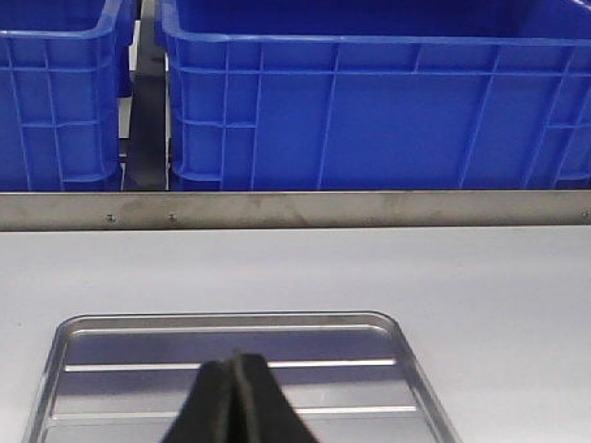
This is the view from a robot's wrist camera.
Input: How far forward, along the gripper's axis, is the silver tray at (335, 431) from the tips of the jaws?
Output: roughly 20.7 cm
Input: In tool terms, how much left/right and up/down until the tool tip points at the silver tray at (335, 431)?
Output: right by 6.1 cm and down by 16.5 cm
